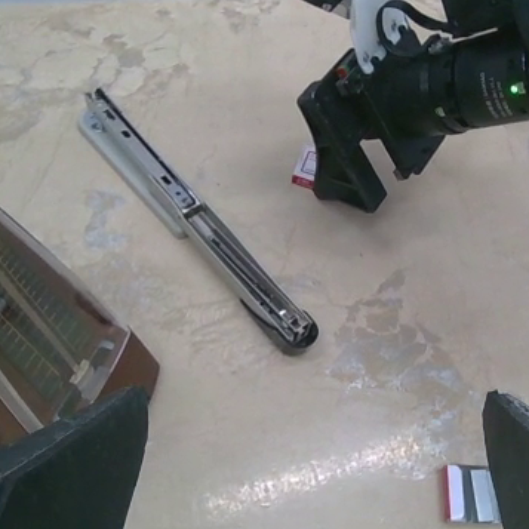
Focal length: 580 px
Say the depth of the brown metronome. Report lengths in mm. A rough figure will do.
247
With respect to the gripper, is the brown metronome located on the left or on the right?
left
